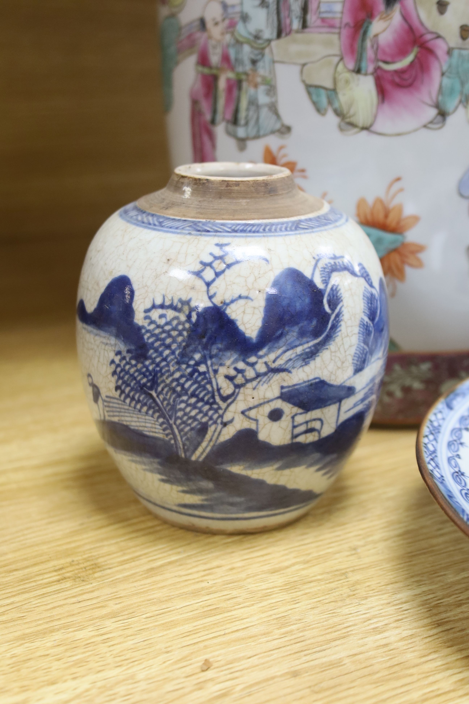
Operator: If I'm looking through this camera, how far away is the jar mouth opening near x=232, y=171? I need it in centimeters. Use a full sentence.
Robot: The distance between the camera and the jar mouth opening near x=232, y=171 comes out to 51.4 cm.
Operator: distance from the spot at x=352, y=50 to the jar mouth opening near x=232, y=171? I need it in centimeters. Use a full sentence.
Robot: The real-world distance between the spot at x=352, y=50 and the jar mouth opening near x=232, y=171 is approximately 8.3 cm.
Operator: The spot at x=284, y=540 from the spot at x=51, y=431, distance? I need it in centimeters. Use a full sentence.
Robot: distance from the spot at x=284, y=540 to the spot at x=51, y=431 is roughly 16.2 cm
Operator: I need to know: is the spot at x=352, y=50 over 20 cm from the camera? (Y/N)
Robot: Y
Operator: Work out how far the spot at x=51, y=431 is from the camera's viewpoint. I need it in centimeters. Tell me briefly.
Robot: The spot at x=51, y=431 sits 60.6 cm from the camera.
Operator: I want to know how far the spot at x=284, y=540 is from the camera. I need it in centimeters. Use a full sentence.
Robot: The range from the camera to the spot at x=284, y=540 is 50.4 cm.
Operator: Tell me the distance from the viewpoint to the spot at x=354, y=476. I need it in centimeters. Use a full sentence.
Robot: The range from the camera to the spot at x=354, y=476 is 56.0 cm.
